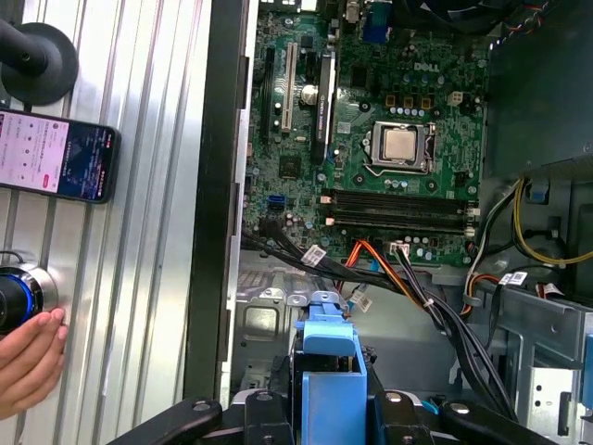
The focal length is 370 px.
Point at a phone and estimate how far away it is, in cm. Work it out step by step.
Pixel: (54, 157)
Edge pixels: (49, 195), (62, 119)
Size in the image = √((62 - 49)² + (195 - 119)²) = 77 px
True size ≈ 7.8 cm
Distance = focal length × true size / size in the image = 370 × 7.8 / 77 = 37.5 cm
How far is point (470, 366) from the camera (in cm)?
31.6
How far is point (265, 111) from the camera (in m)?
0.369
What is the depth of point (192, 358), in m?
0.225
